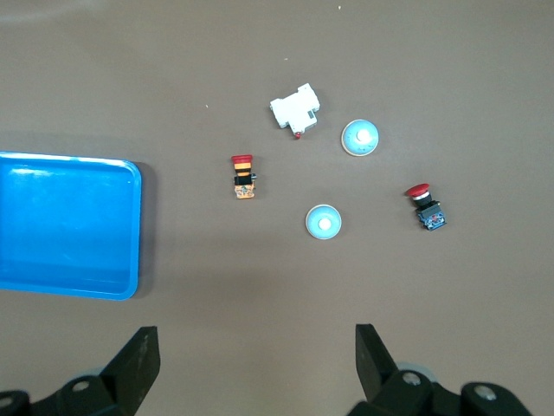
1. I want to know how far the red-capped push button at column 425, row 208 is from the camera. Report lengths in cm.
Depth: 57.6cm.
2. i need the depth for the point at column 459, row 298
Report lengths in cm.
61.0cm or so.
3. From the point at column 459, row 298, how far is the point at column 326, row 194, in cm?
~30.9cm
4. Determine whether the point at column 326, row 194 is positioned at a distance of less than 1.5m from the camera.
yep
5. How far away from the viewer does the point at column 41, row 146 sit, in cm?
64.6cm from the camera.
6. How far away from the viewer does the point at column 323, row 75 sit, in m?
Around 0.598m.
